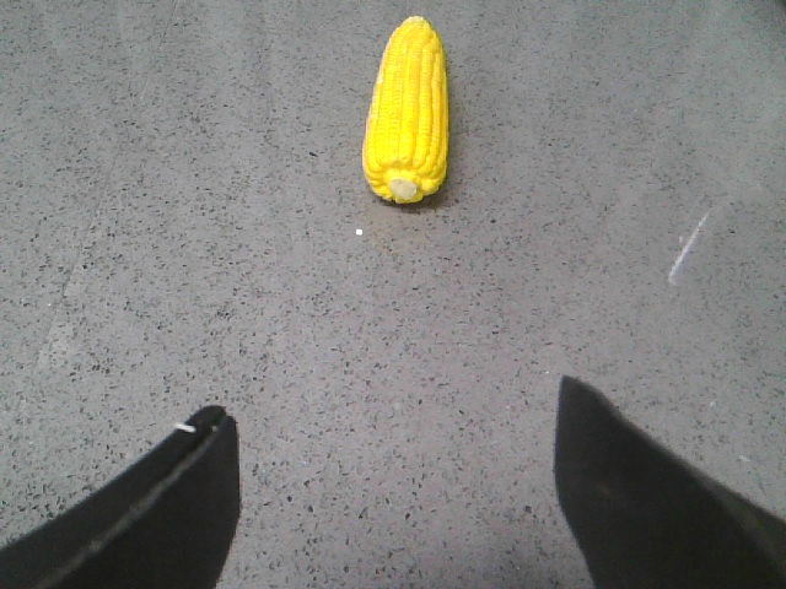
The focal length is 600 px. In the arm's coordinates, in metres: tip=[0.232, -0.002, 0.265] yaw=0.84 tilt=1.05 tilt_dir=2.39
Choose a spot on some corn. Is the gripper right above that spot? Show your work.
Corn: pixel (405, 146)
Going straight down, the gripper lands: below the picture
Offset right in the picture ≈ 0.008 m
Offset up in the picture ≈ 0.229 m
Picture right, in the arm's axes = (cos(yaw), sin(yaw)) = (cos(0.84), sin(0.84)) = (0.667, 0.745)
Picture up, in the arm's axes = (-sin(yaw), cos(yaw)) = (-0.745, 0.667)
Move = offset right × picture right + offset up × picture up = 0.008 × (0.667, 0.745) + 0.229 × (-0.745, 0.667) = (-0.165, 0.159) m
New position = tip + move = (0.232, -0.002) + (-0.165, 0.159) = (0.067, 0.157) m
Distance to move = √((-0.165)² + 0.159²) = 0.229 m
Lined up (within 0.02 m)? 0.229 ≥ 0.02, so no
